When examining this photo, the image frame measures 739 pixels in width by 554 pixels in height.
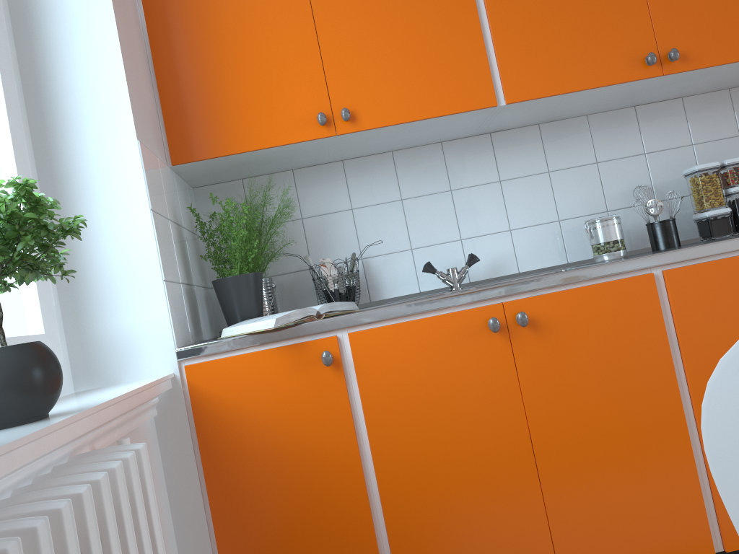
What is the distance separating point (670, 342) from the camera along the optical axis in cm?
169

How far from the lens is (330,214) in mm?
2342

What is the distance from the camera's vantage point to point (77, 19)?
167 centimetres

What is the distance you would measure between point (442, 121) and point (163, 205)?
926mm

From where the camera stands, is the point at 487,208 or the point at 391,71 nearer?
the point at 391,71

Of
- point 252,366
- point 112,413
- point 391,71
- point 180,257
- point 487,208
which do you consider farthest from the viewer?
point 487,208

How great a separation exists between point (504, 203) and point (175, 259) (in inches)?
48.1

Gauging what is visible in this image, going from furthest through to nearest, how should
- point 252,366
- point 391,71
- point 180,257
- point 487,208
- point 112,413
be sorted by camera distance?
point 487,208 > point 391,71 > point 180,257 > point 252,366 > point 112,413

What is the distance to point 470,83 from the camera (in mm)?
2021

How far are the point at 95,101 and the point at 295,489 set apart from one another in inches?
44.3

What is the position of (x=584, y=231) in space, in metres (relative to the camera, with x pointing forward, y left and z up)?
(2.37, -0.87, 0.14)

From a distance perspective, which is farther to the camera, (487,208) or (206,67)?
(487,208)

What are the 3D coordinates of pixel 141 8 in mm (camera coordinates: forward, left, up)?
(2008, 655, 822)

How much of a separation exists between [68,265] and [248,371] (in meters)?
0.54

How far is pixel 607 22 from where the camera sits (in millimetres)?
2049

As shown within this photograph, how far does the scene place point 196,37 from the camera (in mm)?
1997

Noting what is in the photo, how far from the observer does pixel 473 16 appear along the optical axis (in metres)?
2.03

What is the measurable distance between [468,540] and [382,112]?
1.26m

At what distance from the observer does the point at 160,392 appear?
4.96ft

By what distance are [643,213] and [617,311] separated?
34.1 inches

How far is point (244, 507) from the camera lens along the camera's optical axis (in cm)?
161

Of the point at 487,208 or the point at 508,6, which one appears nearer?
the point at 508,6

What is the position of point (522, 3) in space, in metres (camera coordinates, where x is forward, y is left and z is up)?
(2.04, -0.55, 0.85)
